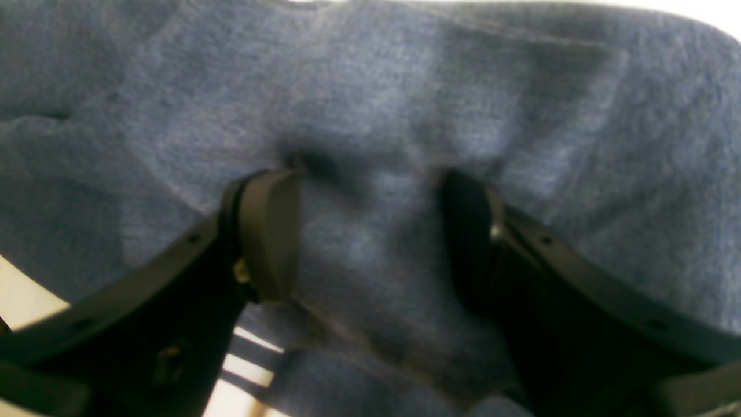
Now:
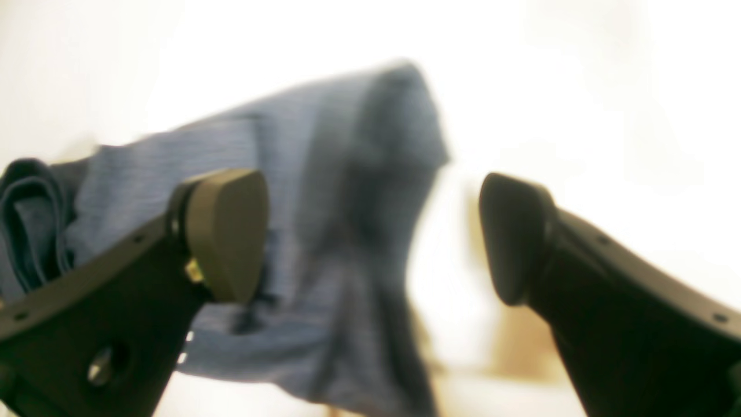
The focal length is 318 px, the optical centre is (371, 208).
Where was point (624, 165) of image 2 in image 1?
out of view
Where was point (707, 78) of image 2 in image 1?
out of view
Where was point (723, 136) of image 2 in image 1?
out of view
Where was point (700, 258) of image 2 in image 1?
out of view
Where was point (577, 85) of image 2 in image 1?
out of view
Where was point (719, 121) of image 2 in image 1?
out of view
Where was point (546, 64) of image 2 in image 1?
out of view
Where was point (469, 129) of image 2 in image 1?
out of view
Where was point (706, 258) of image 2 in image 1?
out of view
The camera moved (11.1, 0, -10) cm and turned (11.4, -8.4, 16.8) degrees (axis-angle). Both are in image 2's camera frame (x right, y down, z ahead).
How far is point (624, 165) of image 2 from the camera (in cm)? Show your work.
In image 1: out of view, so can't triangulate
Depth ≈ 14.2 cm
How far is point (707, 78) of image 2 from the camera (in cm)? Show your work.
In image 1: out of view, so can't triangulate
Depth ≈ 13.0 cm
